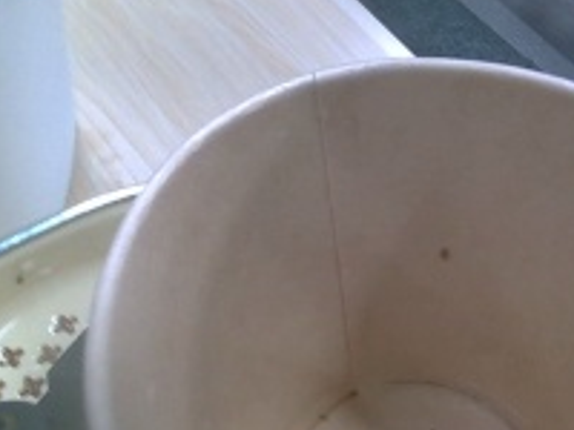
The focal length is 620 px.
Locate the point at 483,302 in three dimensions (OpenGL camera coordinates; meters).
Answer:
(0.044, -0.019, -0.133)

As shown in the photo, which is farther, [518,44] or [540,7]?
[540,7]

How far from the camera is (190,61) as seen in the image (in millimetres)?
451

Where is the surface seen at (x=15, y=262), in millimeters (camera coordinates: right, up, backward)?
(-83, -15, -201)

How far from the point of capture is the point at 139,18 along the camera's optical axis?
0.469 meters

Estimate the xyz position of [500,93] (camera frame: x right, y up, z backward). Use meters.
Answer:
(0.033, 0.018, -0.093)

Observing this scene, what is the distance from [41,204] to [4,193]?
0.038 meters

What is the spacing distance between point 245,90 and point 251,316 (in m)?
0.344

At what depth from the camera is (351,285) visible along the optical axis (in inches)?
5.41

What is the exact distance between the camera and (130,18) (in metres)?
0.467

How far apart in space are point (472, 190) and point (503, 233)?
0.011m

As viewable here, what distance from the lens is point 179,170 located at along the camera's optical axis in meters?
0.085

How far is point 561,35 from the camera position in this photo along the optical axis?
175.8 centimetres

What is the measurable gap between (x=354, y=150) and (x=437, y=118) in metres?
0.015

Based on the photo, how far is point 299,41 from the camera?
1.584 feet

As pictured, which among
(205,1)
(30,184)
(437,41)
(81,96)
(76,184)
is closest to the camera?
(30,184)

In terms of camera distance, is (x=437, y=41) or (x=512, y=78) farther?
(x=437, y=41)

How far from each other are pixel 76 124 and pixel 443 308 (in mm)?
315

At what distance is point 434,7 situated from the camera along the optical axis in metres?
1.722

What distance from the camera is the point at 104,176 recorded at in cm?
38.1

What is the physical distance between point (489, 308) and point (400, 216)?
0.106 feet

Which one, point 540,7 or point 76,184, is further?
point 540,7

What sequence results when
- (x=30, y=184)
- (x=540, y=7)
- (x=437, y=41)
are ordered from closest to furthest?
(x=30, y=184), (x=437, y=41), (x=540, y=7)
